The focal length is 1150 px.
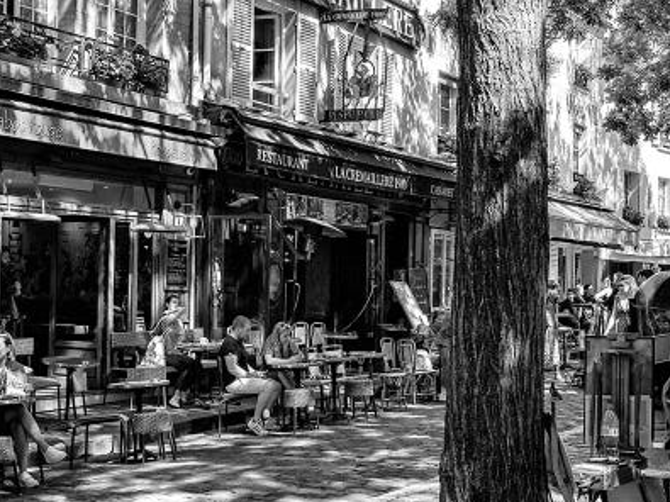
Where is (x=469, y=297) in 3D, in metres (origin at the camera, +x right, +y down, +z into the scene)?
(0.55, 0.19, 4.76)

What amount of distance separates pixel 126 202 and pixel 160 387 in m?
3.97

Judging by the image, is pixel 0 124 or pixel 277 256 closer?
pixel 0 124

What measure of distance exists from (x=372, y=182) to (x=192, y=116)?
4267 mm

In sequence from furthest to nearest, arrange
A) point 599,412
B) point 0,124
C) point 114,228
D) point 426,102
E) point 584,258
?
point 584,258, point 426,102, point 114,228, point 0,124, point 599,412

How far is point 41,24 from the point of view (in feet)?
47.9

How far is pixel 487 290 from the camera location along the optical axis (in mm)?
4713

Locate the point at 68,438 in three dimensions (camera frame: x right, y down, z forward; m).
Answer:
(-2.70, 1.90, 11.61)

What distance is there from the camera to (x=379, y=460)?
36.1 ft

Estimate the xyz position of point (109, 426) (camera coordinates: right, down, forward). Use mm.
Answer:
(-2496, 1943, 12690)

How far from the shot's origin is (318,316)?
22.5m

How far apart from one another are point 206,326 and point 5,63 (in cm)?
552

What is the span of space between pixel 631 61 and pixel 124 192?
47.4 ft

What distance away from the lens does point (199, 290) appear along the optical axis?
17704 mm

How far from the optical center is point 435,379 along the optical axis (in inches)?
685

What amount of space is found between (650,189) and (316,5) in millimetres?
23970

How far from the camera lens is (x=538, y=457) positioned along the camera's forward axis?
4.74 metres

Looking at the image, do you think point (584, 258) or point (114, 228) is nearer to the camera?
point (114, 228)

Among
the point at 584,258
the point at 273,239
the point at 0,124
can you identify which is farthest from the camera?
the point at 584,258

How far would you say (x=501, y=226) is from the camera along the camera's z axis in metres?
4.72

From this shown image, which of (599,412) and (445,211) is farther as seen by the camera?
(445,211)

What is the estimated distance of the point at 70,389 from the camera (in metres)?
12.7

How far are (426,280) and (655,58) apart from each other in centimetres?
737
